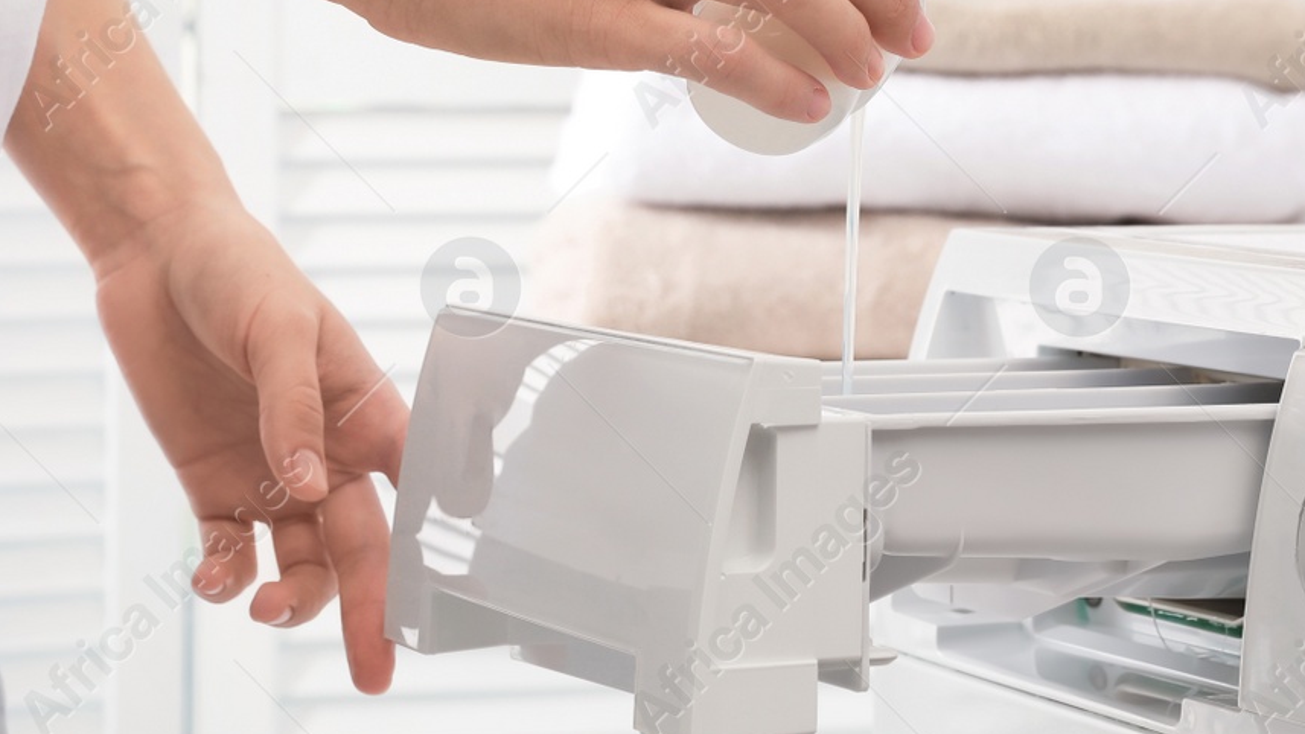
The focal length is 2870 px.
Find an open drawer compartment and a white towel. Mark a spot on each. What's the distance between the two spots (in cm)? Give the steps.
Open drawer compartment: at (784, 507), depth ≈ 66.8 cm
White towel: at (984, 149), depth ≈ 118.3 cm
Offset in the image plane ≈ 9.9 cm
Depth offset = 118.3 - 66.8 = 51.5 cm
Straight-line distance = √(offset in the image plane² + depth offset²) = √(9.9² + 51.5²) = 52.4 cm
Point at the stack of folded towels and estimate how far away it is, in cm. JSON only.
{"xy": [943, 163], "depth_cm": 118.6}
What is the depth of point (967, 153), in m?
1.185
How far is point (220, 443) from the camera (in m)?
0.873
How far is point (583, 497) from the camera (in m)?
0.689
